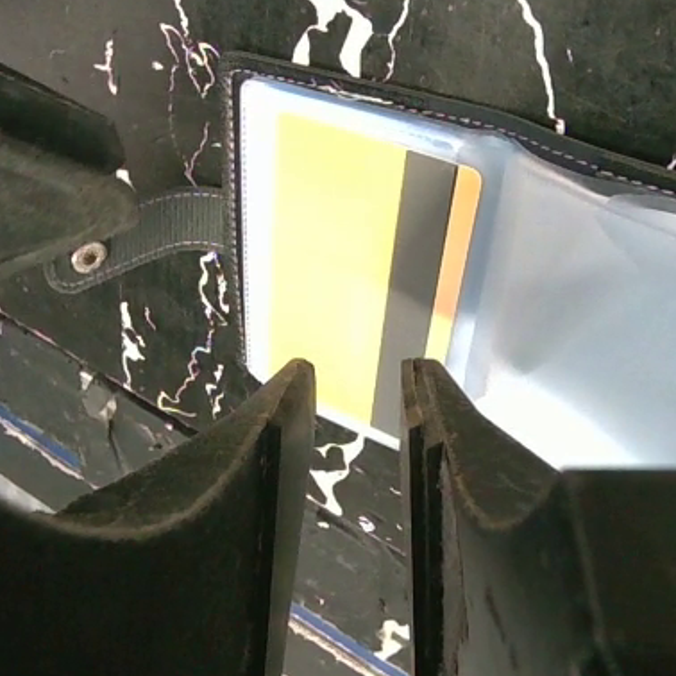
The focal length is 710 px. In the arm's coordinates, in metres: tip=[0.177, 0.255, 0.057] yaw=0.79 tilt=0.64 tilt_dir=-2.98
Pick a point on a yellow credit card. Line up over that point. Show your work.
Yellow credit card: at (371, 235)
Spot straight below the gripper: (428, 302)
Offset right in the picture ~ -0.016 m
Offset up in the picture ~ 0.015 m
Picture right, in the arm's axes = (cos(yaw), sin(yaw)) = (cos(0.79), sin(0.79)) = (0.704, 0.710)
Picture up, in the arm's axes = (-sin(yaw), cos(yaw)) = (-0.710, 0.704)
Move = offset right * picture right + offset up * picture up = -0.016 * (0.704, 0.710) + 0.015 * (-0.710, 0.704) = (-0.022, -0.001) m
Target = tip + move = (0.177, 0.255) + (-0.022, -0.001) = (0.155, 0.254) m
Distance to move = sqrt((-0.022)**2 + (-0.001)**2) = 0.022 m
Lined up already (within 0.02 m)? 0.022 >= 0.02, so no
